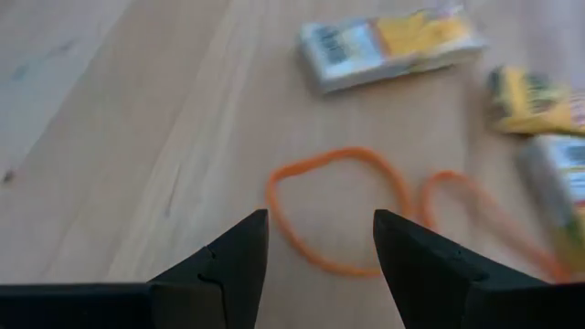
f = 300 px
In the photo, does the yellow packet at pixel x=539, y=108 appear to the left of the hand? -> no
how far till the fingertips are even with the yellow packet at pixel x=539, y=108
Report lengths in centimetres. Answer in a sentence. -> Ignoring sideways offset, the yellow packet at pixel x=539, y=108 is ahead of the fingertips along the approach axis by 5.3 centimetres.
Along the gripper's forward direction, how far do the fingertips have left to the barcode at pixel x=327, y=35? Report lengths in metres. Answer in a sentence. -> The remaining forward travel before the fingers are even with the barcode at pixel x=327, y=35 is 0.063 metres.
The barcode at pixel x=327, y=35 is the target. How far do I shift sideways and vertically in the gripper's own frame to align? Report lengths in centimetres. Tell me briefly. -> Shift 0.6 centimetres to the right and 6.7 centimetres up.
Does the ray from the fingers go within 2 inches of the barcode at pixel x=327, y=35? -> no
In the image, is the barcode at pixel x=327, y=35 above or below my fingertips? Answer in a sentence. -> The barcode at pixel x=327, y=35 appears above the fingertips in the image.
